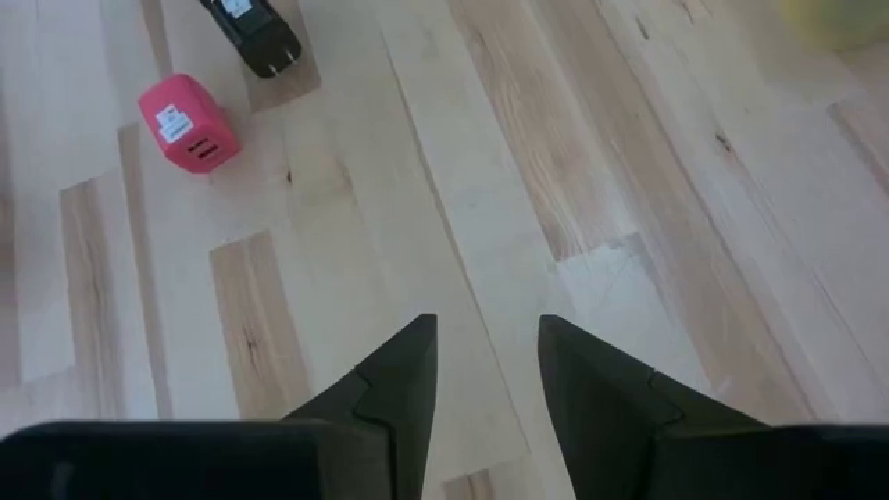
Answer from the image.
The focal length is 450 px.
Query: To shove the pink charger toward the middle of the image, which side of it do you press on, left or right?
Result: Left.
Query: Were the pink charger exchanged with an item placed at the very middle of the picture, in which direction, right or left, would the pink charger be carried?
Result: Right.
